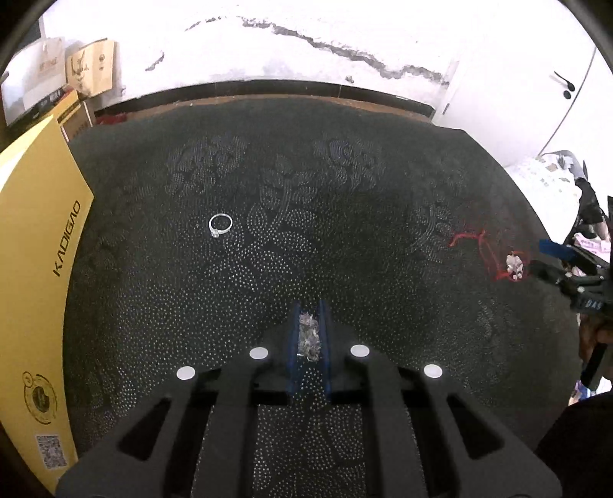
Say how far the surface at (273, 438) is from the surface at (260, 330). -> 2.7in
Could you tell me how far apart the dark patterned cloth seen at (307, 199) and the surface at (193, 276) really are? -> 4.4in
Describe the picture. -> A gripper reaches over a dark, dotted-pattern surface holding a ring, a small clear shiny item and a red string with a pale piece, with a yellow box at the left, another gripper at the right, and a cracked white wall and a door behind.
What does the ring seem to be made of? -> It seems to be made of silvery metal.
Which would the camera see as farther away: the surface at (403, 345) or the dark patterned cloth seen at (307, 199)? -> the dark patterned cloth seen at (307, 199)
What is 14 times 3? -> 14 times 3 is 42.
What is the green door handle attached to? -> The door handle is black, not green, and it is on a white door.
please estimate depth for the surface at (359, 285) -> 6.5in
